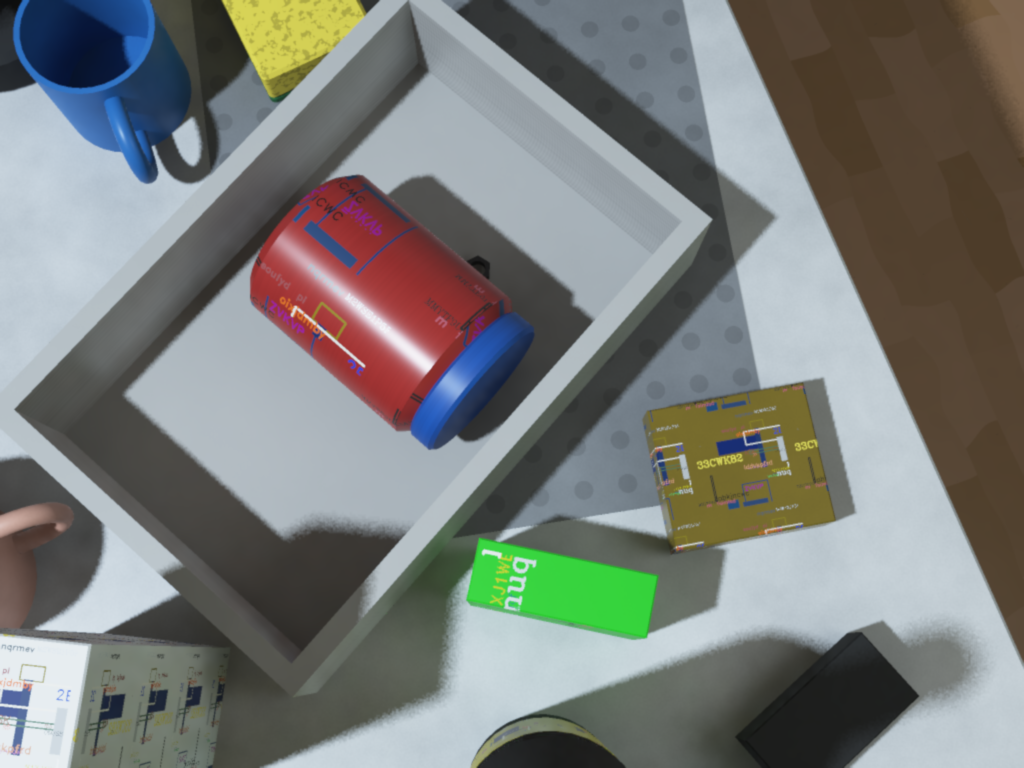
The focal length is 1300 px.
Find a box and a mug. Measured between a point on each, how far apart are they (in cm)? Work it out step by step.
Box: pixel (737, 468), depth ≈ 65.9 cm
Mug: pixel (97, 58), depth ≈ 72.9 cm
Difference across the image ≈ 41.3 cm
Depth difference = 72.9 − 65.9 = 7.0 cm
Distance = √(difference across the image² + depth difference²) = √(41.3² + 7.0²) = 41.9 cm
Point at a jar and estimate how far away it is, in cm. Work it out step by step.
Pixel: (388, 309)
Edges: (283, 218), (491, 397)
Size in the image = √((491 − 283)² + (397 − 218)²) = 274 px
Actual size ≈ 13.7 cm
Depth = focal length × actual size / size in the image = 1300 × 13.7 / 274 = 65.0 cm
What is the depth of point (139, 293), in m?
0.640
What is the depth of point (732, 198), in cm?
71.7
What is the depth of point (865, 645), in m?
0.639
